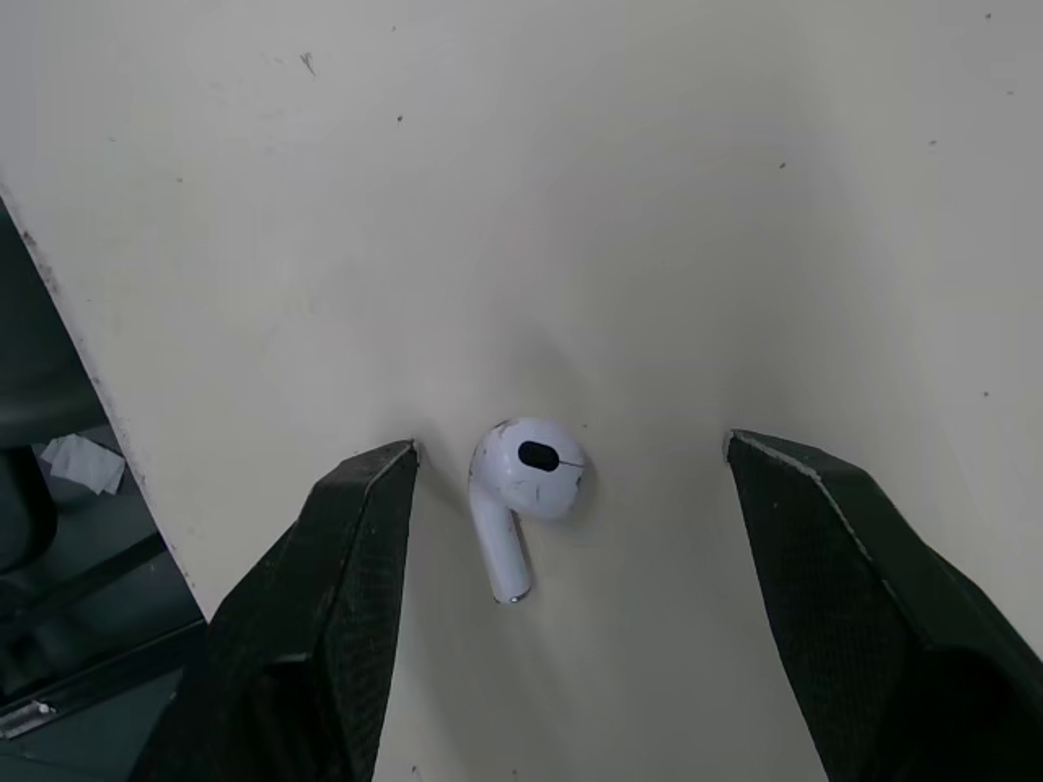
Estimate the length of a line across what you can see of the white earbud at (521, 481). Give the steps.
Real size ≈ 2.4 cm
Edge pixels: (484, 555), (552, 423)
Size in pixels = √((552 − 484)² + (555 − 423)²) = 148 px
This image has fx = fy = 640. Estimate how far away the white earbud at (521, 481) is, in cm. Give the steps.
Distance from the camera = focal length × real size ÷ size in pixels = 640 × 2.4 ÷ 148 = 10.4 cm
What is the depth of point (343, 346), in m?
0.10
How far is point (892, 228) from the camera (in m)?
0.10
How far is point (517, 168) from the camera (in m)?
0.10
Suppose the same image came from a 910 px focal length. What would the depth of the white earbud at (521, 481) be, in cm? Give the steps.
Distance from the camera = focal length × real size ÷ size in pixels = 910 × 2.4 ÷ 148 = 14.8 cm
